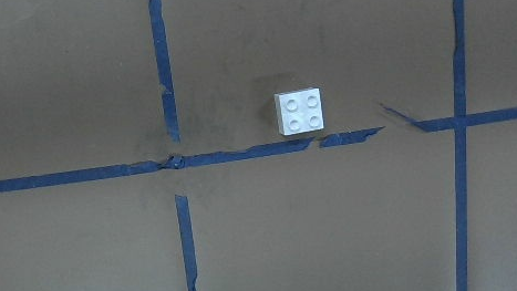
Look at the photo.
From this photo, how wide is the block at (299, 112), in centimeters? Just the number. 3.5
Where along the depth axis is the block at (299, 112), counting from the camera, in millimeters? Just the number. 399
